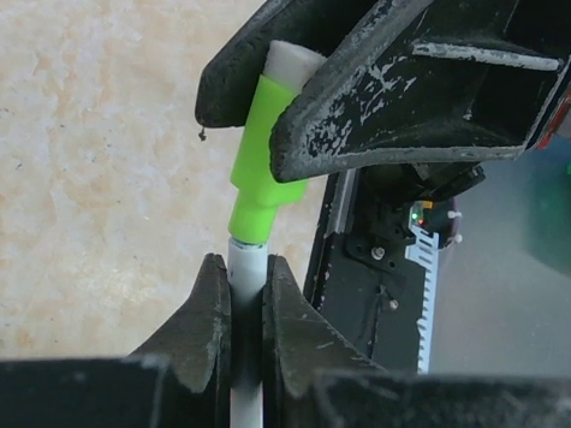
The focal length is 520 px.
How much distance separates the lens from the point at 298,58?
0.091 meters

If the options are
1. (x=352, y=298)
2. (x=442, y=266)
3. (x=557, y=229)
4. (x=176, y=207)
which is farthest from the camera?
(x=557, y=229)

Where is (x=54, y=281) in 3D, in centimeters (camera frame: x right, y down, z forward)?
(-17.8, 5.3, 39.0)

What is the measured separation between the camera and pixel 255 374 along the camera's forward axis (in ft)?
0.409

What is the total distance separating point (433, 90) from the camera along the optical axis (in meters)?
0.117

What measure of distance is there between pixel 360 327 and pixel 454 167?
171 mm

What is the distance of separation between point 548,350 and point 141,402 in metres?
0.662

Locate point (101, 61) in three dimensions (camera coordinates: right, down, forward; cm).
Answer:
(-17.7, -14.6, 48.4)

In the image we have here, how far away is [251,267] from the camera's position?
0.390 feet

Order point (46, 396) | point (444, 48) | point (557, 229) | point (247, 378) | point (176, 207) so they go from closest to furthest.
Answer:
point (46, 396), point (444, 48), point (247, 378), point (176, 207), point (557, 229)

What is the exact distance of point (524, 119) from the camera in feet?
0.428

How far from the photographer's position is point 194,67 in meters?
0.534

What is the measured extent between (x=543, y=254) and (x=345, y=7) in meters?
0.655

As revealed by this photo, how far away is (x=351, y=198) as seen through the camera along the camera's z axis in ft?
1.811

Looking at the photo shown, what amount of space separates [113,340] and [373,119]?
0.349 meters

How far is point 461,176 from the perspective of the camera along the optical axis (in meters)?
0.474

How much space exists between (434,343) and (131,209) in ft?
1.074

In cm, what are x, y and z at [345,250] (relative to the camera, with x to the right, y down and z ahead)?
(5.8, 3.6, 52.1)

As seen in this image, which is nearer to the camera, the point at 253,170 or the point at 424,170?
the point at 253,170

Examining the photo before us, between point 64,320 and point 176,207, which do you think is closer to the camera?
point 64,320

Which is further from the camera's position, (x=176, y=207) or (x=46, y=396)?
(x=176, y=207)

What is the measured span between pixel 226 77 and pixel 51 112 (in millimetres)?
401

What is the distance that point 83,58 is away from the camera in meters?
0.476
